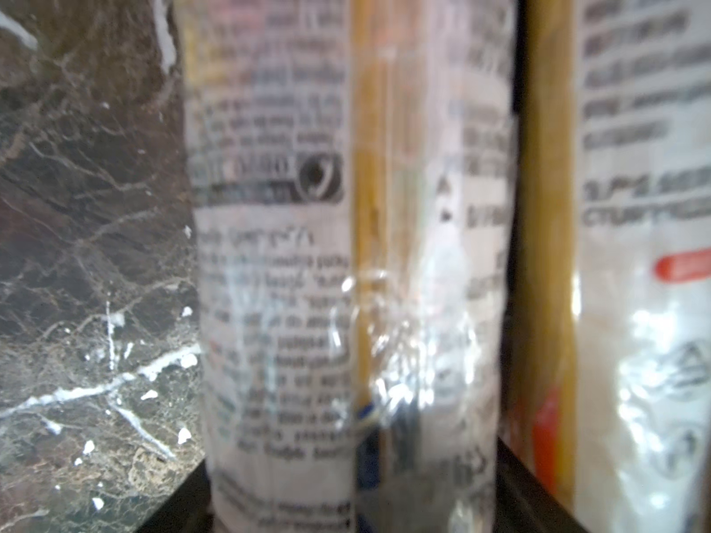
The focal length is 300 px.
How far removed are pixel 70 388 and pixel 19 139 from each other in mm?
105

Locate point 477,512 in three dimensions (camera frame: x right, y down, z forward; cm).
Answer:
(2.4, 4.6, 6.1)

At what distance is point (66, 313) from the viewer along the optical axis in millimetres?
134

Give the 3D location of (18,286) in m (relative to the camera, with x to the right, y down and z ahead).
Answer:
(-0.152, 0.008, 0.135)

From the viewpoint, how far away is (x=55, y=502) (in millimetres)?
162

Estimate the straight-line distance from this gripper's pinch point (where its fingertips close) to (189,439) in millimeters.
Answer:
89

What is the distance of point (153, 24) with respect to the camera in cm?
10.2

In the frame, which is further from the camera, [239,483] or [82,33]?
[82,33]

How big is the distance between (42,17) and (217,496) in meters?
0.162

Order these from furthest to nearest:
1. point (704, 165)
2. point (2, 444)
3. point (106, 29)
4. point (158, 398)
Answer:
point (2, 444) → point (158, 398) → point (106, 29) → point (704, 165)

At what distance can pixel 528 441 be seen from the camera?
0.240ft

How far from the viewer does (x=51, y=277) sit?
0.131 m

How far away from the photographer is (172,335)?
0.128m

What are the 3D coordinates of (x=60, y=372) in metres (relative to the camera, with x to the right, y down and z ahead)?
(-0.139, 0.046, 0.142)

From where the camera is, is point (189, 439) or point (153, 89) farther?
point (189, 439)

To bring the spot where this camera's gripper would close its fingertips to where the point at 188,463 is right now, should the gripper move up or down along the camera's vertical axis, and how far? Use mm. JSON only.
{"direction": "down", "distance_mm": 37}

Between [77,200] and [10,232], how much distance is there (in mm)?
39

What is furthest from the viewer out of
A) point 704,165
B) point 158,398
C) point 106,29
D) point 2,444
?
point 2,444

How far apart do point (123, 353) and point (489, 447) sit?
14.8 centimetres

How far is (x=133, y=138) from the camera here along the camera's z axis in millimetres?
112

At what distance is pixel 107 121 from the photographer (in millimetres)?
112

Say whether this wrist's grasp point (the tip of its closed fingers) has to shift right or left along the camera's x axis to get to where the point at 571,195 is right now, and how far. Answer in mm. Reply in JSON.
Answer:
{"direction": "right", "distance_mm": 39}

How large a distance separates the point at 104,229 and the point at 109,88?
51 mm

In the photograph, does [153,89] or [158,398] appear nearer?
[153,89]

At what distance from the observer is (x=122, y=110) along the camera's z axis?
0.110 metres

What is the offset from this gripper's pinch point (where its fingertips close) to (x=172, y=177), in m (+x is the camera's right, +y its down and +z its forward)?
(-0.069, -0.080, 0.017)

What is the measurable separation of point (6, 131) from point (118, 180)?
5.2 centimetres
